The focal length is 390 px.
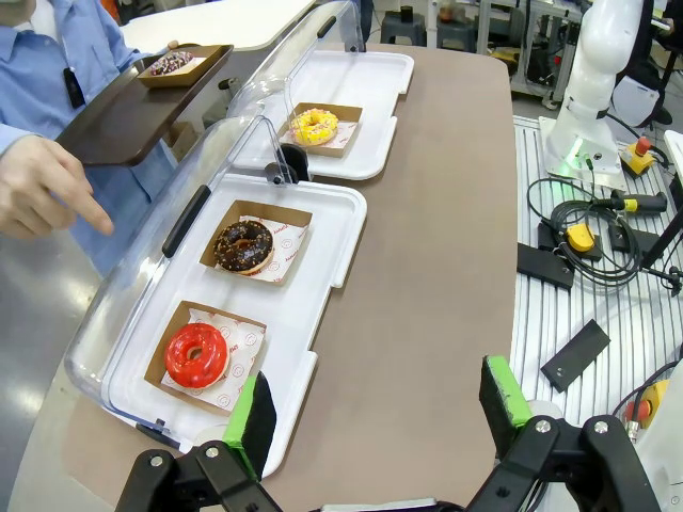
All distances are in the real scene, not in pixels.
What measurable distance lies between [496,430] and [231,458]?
3.18 inches

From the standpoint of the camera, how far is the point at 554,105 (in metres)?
2.155

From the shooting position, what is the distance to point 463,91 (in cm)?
79.2

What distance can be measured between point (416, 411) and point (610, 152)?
0.792 metres

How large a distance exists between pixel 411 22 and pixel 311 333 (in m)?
2.459

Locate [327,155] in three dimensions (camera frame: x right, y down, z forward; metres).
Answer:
(-0.024, -0.193, 0.684)

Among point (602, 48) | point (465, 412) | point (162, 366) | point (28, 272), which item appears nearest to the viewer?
point (465, 412)

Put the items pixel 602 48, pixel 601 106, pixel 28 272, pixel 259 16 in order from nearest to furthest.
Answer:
pixel 602 48 → pixel 601 106 → pixel 259 16 → pixel 28 272

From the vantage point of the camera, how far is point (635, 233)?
691 millimetres

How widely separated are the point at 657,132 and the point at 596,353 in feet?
7.980

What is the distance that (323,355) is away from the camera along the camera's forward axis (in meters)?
0.498

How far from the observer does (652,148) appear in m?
0.754

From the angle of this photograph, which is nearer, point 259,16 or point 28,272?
point 259,16

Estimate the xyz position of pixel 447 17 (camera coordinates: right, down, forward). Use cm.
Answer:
(73.6, -167.2, 221.4)

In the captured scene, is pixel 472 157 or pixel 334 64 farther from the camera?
pixel 334 64

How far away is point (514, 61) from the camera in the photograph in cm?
219.4

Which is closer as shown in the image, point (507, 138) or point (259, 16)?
point (507, 138)

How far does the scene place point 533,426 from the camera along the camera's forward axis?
0.088m

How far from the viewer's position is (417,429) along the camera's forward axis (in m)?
0.435

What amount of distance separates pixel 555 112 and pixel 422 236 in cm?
222.1

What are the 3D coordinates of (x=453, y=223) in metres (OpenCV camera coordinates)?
(0.179, -0.060, 0.593)

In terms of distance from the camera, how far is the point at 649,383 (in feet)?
1.609

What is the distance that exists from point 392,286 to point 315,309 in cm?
11.4
